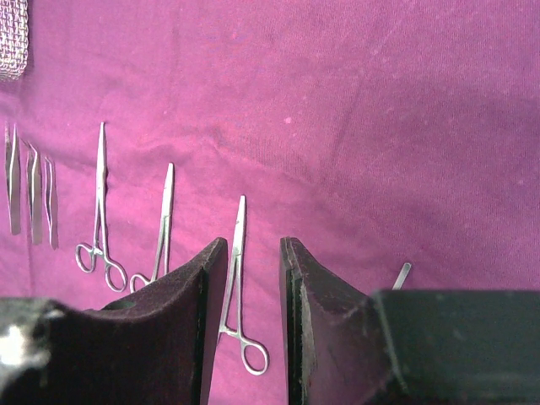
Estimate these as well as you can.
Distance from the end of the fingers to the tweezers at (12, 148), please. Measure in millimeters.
337
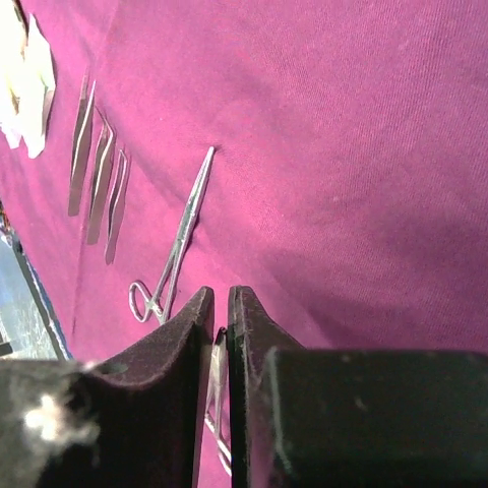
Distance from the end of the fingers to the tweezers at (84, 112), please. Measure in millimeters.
211
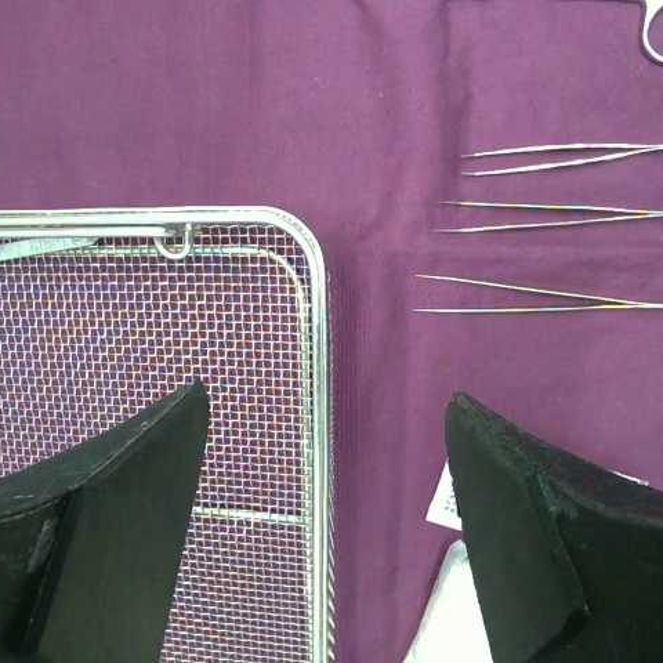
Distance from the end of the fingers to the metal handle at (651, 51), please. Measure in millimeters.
219
